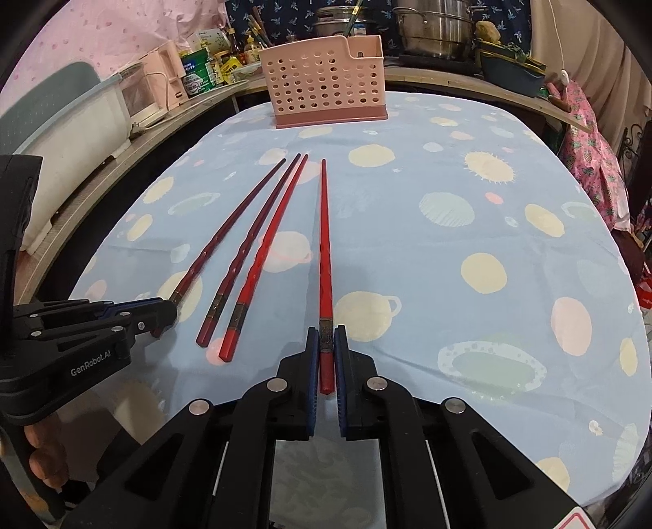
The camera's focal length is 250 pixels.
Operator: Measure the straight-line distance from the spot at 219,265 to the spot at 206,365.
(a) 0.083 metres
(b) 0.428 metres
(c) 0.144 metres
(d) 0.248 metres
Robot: a
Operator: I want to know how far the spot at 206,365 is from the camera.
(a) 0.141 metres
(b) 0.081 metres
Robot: a
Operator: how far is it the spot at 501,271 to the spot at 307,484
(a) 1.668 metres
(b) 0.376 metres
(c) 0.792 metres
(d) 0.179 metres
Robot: d
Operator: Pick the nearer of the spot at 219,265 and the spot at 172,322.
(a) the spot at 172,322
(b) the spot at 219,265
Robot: a
